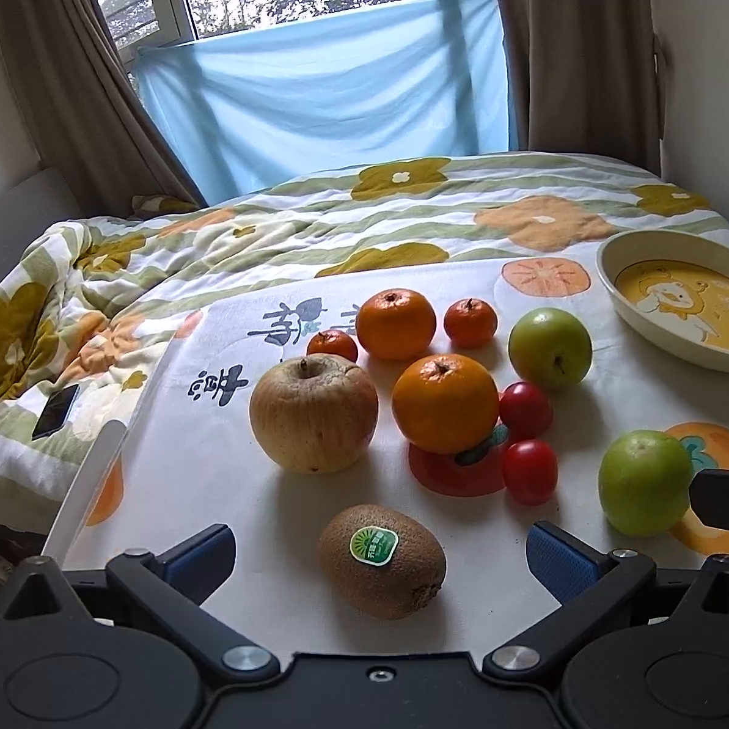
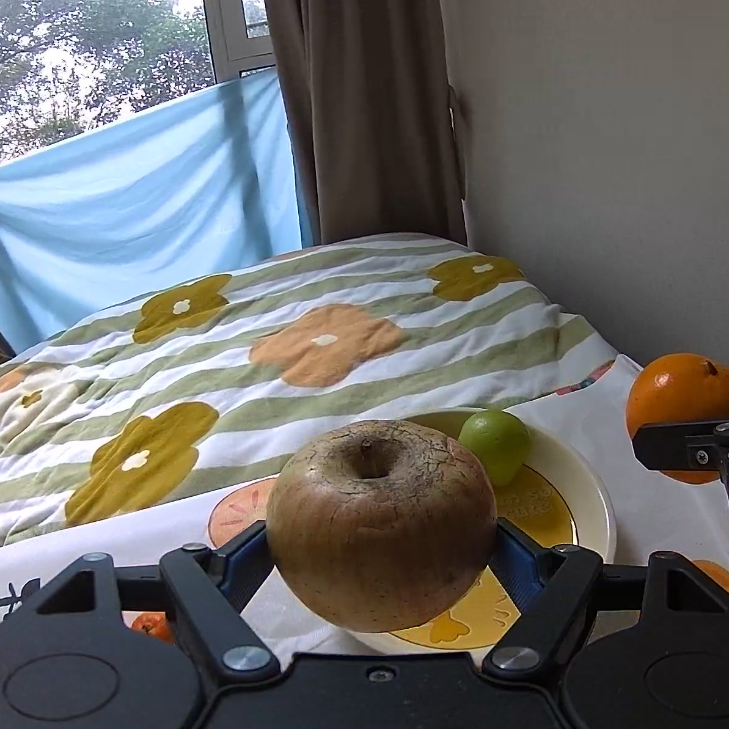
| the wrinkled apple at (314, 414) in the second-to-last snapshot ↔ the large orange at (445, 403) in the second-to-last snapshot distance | 2.7 inches. |
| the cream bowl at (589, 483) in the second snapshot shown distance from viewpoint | 11.2 inches. |
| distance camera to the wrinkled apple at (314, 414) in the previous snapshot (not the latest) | 9.1 inches. |
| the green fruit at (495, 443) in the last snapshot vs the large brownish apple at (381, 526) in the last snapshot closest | The large brownish apple. |
